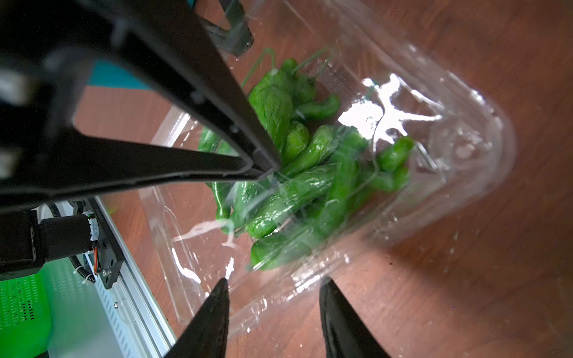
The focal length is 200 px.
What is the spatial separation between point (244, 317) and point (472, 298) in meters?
0.167

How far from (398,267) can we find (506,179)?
0.068 m

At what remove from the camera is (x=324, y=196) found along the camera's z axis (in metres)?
0.119

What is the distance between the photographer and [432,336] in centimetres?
11.4

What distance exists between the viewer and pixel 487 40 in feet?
0.333

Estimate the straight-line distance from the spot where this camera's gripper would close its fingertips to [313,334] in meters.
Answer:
0.086

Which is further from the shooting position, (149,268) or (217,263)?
(149,268)

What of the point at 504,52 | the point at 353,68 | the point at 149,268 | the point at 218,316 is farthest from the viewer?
the point at 149,268

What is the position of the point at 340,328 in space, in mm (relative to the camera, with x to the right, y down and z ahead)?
(21, 49, 69)

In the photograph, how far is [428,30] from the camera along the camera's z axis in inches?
4.48

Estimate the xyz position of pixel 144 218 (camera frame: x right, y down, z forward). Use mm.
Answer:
(-187, 53, 278)

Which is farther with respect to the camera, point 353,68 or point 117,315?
point 117,315

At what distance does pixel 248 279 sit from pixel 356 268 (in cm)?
9.7

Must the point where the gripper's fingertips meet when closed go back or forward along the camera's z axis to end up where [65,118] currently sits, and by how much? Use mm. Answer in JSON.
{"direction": "back", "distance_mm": 46}

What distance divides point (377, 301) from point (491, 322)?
0.052m

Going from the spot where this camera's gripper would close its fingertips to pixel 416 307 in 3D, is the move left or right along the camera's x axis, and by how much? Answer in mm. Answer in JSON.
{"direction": "right", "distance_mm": 80}

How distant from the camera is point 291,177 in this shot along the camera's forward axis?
0.122 meters

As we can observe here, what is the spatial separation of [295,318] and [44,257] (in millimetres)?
398

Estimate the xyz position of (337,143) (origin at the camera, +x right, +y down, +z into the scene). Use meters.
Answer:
(0.035, -0.019, 0.120)

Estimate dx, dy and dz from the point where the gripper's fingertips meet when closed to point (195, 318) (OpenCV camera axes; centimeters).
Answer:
(-3.0, -0.5, -2.5)

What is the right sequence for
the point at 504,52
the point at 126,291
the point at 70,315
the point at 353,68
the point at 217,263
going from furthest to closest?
the point at 70,315 → the point at 126,291 → the point at 217,263 → the point at 353,68 → the point at 504,52

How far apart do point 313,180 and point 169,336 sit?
10.75 inches

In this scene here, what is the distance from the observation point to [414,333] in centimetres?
11.9

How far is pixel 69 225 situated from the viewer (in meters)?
0.314

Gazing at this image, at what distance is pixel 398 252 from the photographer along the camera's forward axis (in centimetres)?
12.2

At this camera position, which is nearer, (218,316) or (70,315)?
(218,316)

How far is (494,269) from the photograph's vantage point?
101mm
